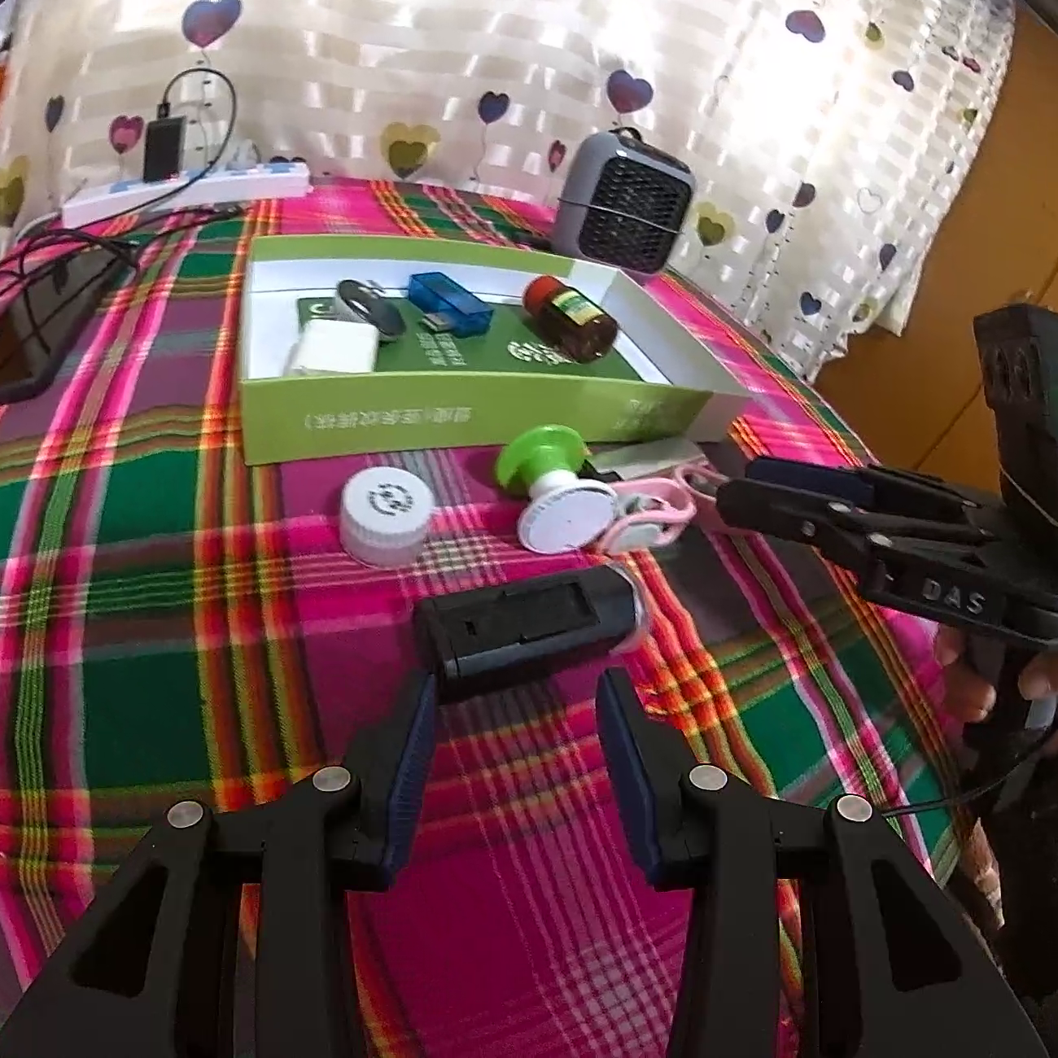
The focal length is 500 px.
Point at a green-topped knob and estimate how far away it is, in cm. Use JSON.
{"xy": [544, 461], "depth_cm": 16.5}
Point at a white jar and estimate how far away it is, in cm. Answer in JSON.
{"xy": [386, 509], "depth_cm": 13.9}
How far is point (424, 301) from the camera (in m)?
0.246
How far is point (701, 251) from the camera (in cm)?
67.5
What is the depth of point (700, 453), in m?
0.229
